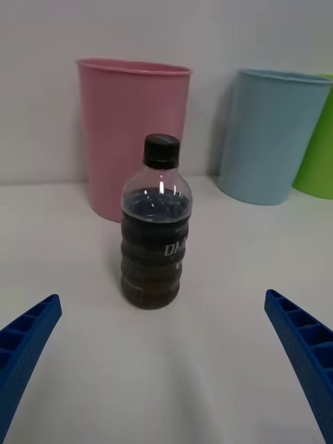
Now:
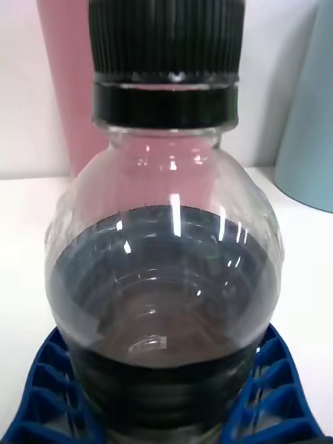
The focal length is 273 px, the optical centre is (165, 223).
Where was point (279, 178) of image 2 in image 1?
[220, 182]
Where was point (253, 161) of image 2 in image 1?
[204, 172]
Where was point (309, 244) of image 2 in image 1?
[232, 219]
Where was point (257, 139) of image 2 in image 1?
[207, 157]
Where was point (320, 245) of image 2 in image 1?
[239, 219]
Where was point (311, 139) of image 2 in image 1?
[234, 158]
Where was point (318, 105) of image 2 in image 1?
[236, 139]
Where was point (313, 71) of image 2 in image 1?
[232, 120]
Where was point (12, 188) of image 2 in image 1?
[45, 190]
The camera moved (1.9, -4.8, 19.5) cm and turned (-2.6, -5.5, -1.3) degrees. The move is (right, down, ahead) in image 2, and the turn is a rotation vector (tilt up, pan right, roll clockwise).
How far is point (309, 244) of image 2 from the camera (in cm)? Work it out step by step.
Match in image 1: (232, 219)
Lens distortion: small
With the camera's turn undone = (232, 219) rotated by (2.6, 5.5, 1.3) degrees = (261, 208)
Parallax in x = 261 - 309 = -48 px
Pixels from centre = 261 - 165 = 96 px
Depth = (focal length * move right - pixels from centre * move ahead) / parallax = (273 * 1.9 - 96 * 19.5) / (-48) = (518.7 - 1872) / (-48) = -1353.3 / (-48) = 28.2 cm
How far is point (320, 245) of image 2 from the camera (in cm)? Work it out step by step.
Match in image 1: (239, 219)
Lens distortion: small
With the camera's turn undone = (239, 219) rotated by (2.6, 5.5, 1.3) degrees = (268, 208)
Parallax in x = 268 - 320 = -52 px
Pixels from centre = 268 - 165 = 103 px
Depth = (focal length * move right - pixels from centre * move ahead) / parallax = (273 * 1.9 - 103 * 19.5) / (-52) = (518.7 - 2008.5) / (-52) = -1489.8 / (-52) = 28.6 cm
